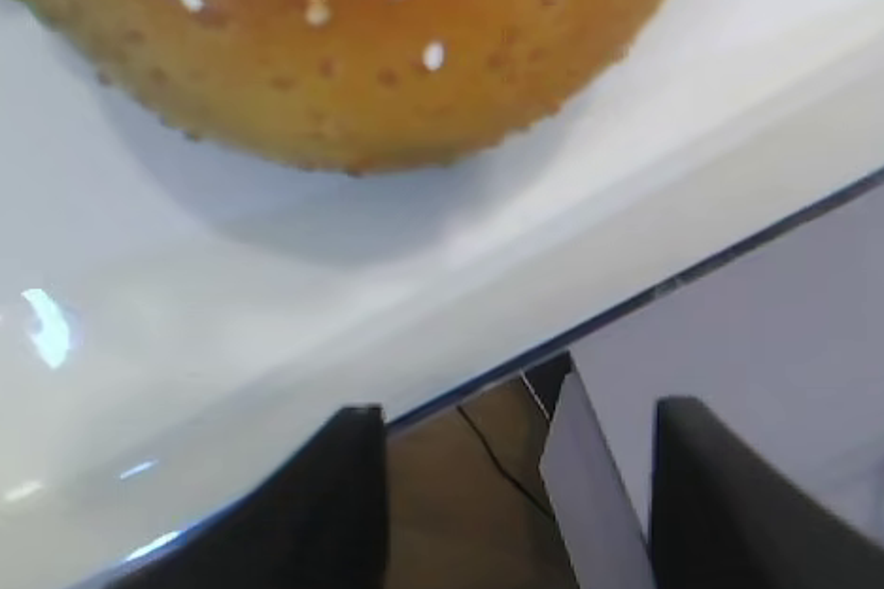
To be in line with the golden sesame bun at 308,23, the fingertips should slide 0.022 m left.
